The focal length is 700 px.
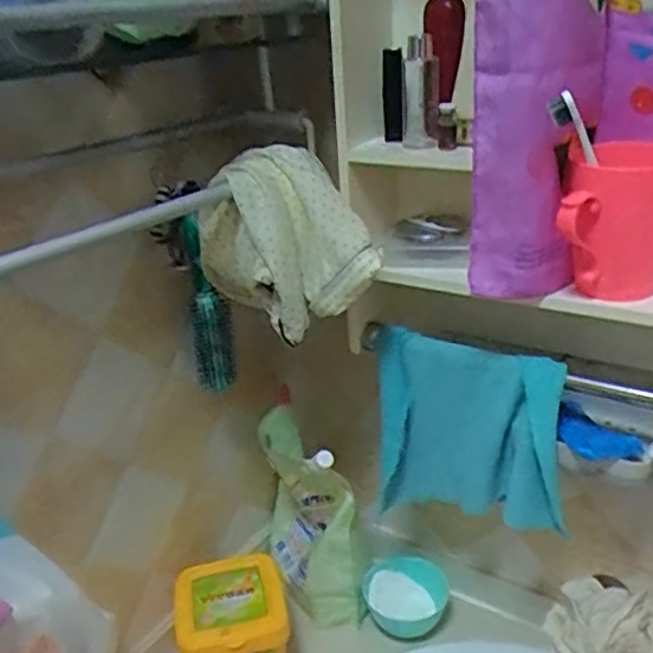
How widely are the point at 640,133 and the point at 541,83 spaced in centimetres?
11.4

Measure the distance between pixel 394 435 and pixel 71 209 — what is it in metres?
0.382

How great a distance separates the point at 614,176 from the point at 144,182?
421 mm

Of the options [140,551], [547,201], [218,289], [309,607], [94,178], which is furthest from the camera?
[309,607]

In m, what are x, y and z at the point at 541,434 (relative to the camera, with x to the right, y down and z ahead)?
(0.191, 0.097, 0.623)

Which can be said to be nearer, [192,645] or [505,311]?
[192,645]

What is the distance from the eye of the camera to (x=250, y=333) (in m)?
0.799

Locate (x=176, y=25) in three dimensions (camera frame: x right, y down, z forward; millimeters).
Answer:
(-112, -225, 522)

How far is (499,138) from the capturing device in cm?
52.7

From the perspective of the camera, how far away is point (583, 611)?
2.140ft

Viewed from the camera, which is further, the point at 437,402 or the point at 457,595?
the point at 457,595

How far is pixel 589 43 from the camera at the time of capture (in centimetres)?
50.5

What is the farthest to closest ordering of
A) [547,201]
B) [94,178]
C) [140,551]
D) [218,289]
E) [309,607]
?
[309,607], [140,551], [218,289], [94,178], [547,201]

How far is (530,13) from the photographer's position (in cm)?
47.5

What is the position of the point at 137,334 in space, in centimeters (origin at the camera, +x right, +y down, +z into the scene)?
(-18.5, 0.8, 68.4)

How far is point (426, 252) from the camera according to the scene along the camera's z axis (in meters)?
0.646

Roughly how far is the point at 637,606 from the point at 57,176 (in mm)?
628

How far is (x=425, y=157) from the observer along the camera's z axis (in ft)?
2.028

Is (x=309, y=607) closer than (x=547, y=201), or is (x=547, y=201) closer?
(x=547, y=201)

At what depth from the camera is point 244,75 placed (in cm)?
63.1

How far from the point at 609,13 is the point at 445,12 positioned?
13.6 centimetres

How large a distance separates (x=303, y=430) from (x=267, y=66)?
462mm

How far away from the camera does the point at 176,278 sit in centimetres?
67.5
